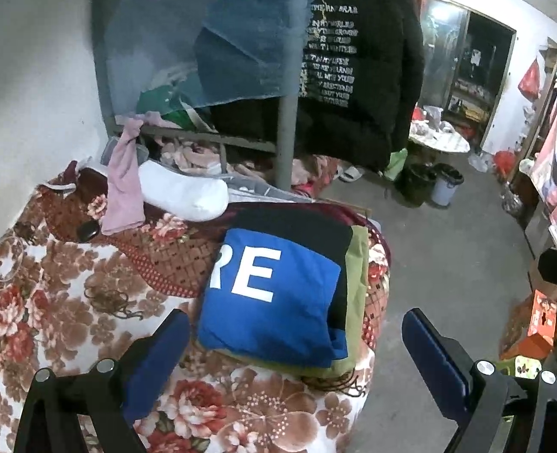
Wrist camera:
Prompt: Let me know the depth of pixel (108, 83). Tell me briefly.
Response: The depth of pixel (108, 83) is 30.8 in.

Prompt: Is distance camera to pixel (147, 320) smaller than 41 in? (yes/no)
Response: yes

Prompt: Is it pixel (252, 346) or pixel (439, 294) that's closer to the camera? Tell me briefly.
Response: Checking pixel (252, 346) against pixel (439, 294), the one with less depth is pixel (252, 346).

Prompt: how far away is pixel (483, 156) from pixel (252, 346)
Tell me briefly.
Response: Pixel (252, 346) and pixel (483, 156) are 137.9 in apart.

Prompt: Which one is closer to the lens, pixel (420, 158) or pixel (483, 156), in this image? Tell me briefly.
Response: Checking pixel (420, 158) against pixel (483, 156), the one with less depth is pixel (420, 158).

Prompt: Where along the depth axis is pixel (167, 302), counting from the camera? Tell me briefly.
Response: The distance between the lens and pixel (167, 302) is 21.7 in.

